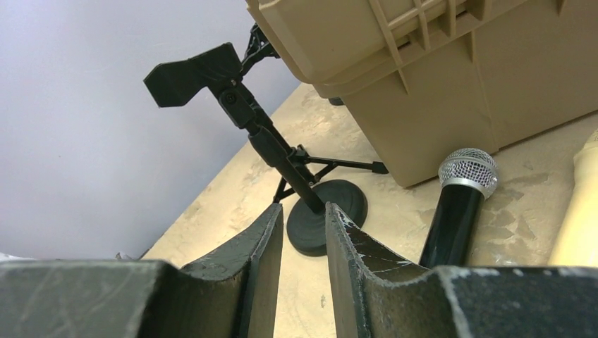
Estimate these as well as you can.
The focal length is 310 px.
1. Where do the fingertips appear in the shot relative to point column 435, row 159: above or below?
The fingertips appear below point column 435, row 159 in the shot.
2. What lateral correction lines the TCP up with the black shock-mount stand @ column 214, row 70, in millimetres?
Probably 78 millimetres to the left.
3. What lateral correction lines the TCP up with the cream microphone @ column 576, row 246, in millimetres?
Probably 178 millimetres to the right.
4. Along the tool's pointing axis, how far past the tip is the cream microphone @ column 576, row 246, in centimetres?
1.7 centimetres more.
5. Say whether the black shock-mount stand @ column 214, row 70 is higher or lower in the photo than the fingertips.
The black shock-mount stand @ column 214, row 70 is higher in the photo.
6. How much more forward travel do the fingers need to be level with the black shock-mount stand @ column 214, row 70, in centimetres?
Around 17.0 centimetres forward.
